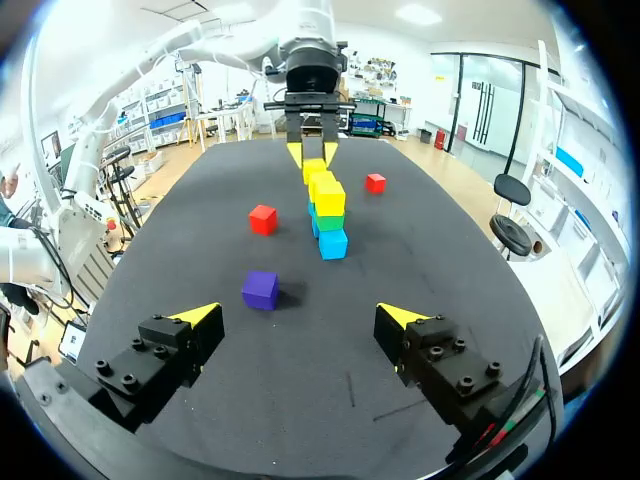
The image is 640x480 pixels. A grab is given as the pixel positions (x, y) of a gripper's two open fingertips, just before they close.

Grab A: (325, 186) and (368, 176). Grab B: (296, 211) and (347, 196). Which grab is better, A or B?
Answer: B

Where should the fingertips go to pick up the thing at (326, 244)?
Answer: [[293, 196], [355, 208]]

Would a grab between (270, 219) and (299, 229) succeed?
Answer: No

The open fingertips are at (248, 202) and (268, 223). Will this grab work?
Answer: No

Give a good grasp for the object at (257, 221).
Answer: [[243, 219], [281, 236]]

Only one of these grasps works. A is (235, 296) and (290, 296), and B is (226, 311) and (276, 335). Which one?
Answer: A

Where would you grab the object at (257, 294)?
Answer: [[240, 291], [286, 298]]

